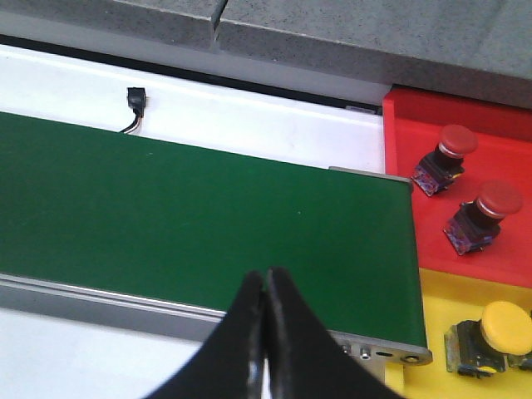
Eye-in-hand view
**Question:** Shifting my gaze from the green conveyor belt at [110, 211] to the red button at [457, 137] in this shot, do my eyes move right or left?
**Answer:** right

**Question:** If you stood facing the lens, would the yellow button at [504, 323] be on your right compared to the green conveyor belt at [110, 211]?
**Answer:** no

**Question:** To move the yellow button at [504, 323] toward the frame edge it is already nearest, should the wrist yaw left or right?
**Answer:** left

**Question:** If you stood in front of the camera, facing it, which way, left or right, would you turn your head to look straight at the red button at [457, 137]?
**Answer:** left

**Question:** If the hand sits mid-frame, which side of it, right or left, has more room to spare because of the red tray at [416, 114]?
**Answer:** left

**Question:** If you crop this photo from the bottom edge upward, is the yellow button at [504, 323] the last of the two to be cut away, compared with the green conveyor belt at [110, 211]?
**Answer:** no

